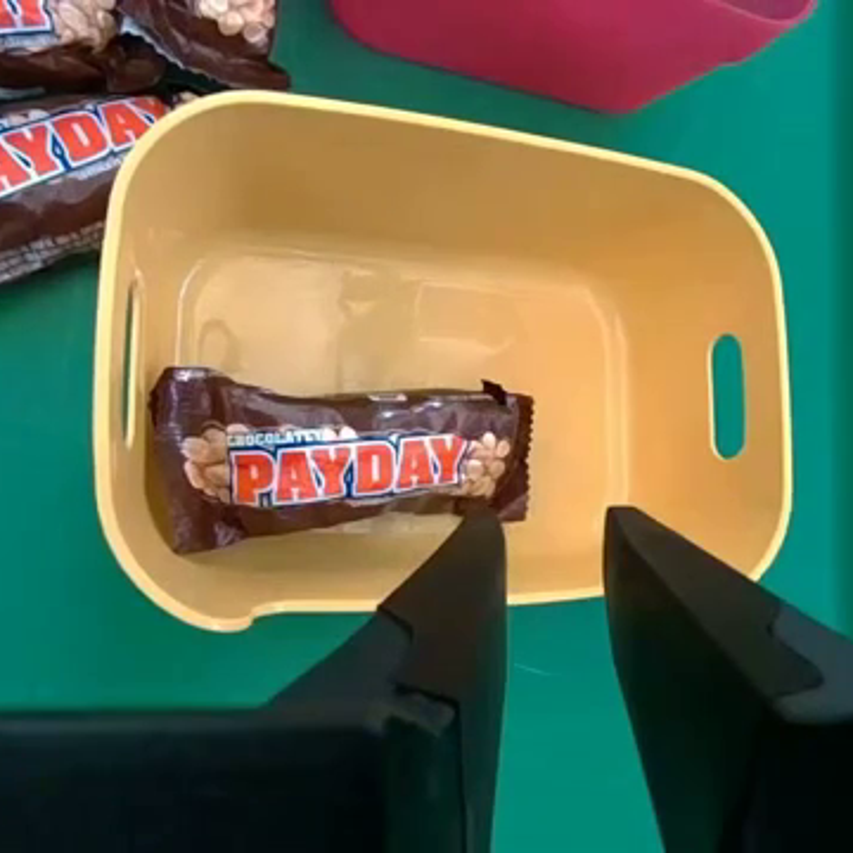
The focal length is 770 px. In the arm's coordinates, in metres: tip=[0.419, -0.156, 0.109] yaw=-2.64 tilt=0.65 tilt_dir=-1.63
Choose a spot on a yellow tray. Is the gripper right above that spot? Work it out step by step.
Yellow tray: at (439, 356)
Where the gripper would land: (374, 558)
Error right in the image ~ 0.020 m
Error up in the image ~ 0.057 m
Image right, in the arm's axes = (cos(yaw), sin(yaw)) = (cos(-2.64), sin(-2.64)) = (-0.877, -0.481)
Image up, in the arm's axes = (-sin(yaw), cos(yaw)) = (0.481, -0.877)
Move = error right * image right + error up * image up = 0.020 * (-0.877, -0.481) + 0.057 * (0.481, -0.877) = (0.010, -0.060) m
Goal = tip + move = (0.419, -0.156) + (0.010, -0.060) = (0.429, -0.216) m
Distance to move = sqrt(0.010**2 + (-0.060)**2) = 0.061 m
Lined up (within 0.02 m)? 0.061 >= 0.02, so no
